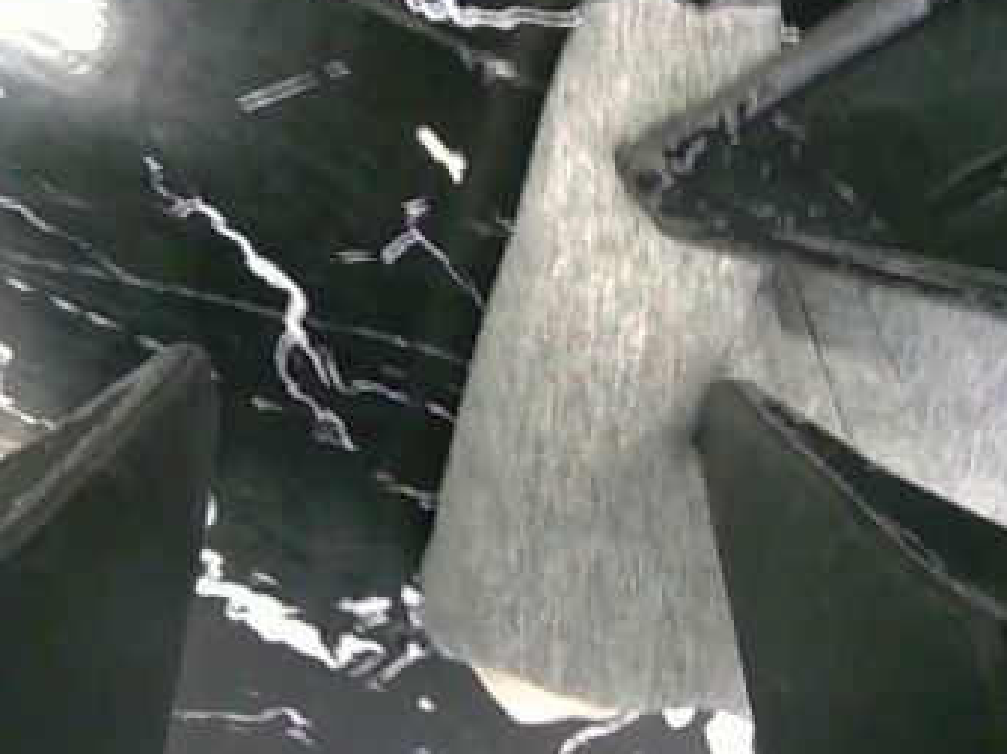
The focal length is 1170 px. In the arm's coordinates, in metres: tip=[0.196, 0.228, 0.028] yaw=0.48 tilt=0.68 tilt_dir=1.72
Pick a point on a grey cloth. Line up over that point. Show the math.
Grey cloth: at (571, 568)
Where the gripper would land: (412, 356)
Gap right in the picture ≈ 0.018 m
Gap up in the picture ≈ -0.026 m
Picture right, in the arm's axes = (cos(yaw), sin(yaw)) = (cos(0.48), sin(0.48)) = (0.887, 0.462)
Picture up, in the arm's axes = (-sin(yaw), cos(yaw)) = (-0.462, 0.887)
Move = gap right × picture right + gap up × picture up = 0.018 × (0.887, 0.462) + (-0.026) × (-0.462, 0.887) = (0.028, -0.015) m
Target = tip + move = (0.196, 0.228) + (0.028, -0.015) = (0.224, 0.213) m
Length of the move = √(0.028² + (-0.015)²) = 0.032 m
Already lined up (within 0.02 m)? 0.032 ≥ 0.02, so no
